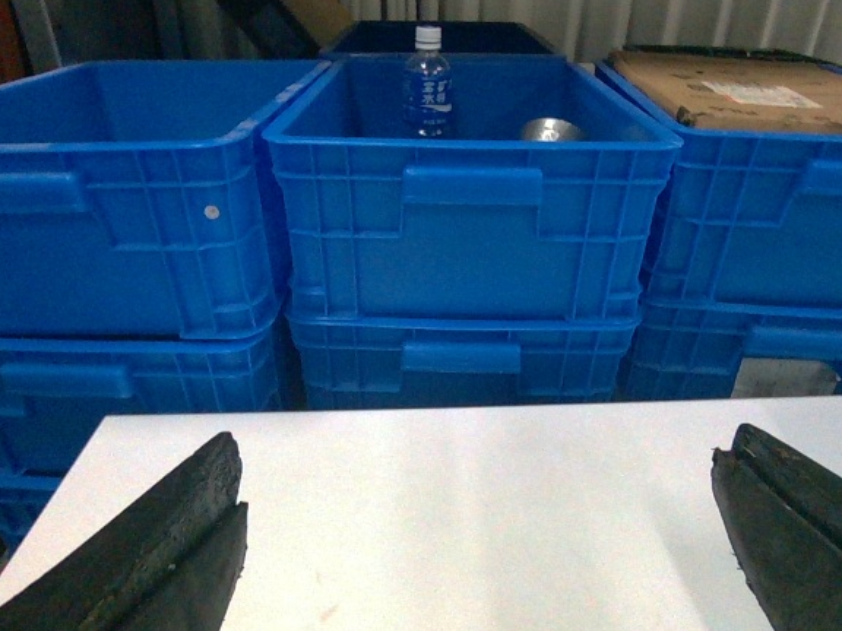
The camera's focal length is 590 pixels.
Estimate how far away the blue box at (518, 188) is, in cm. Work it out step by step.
Physical span ≈ 29.1 cm
Endpoints: (282, 188), (662, 188)
Span in the image = 662 − 282 = 380 px
Depth = focal length × physical span ÷ span in the image = 590 × 29.1 ÷ 380 = 45.2 cm
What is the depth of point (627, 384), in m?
0.605
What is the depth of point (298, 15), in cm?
118.2
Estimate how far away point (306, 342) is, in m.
0.522
